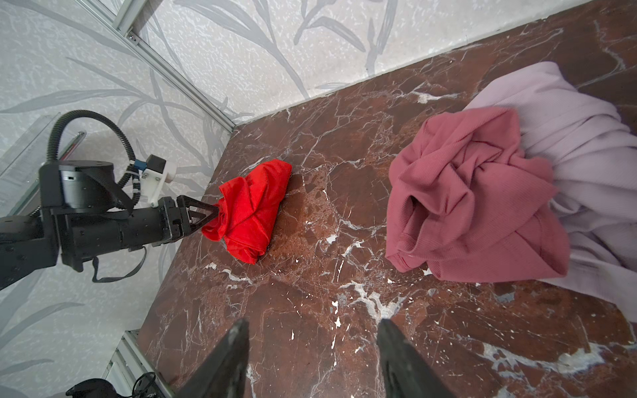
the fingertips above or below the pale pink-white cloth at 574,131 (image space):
Below.
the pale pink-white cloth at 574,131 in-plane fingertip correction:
10 in right / 2 in up.
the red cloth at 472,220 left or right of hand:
Right.
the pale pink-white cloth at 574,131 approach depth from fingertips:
6 in.
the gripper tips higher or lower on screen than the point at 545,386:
Higher.
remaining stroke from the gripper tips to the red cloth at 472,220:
5 in.
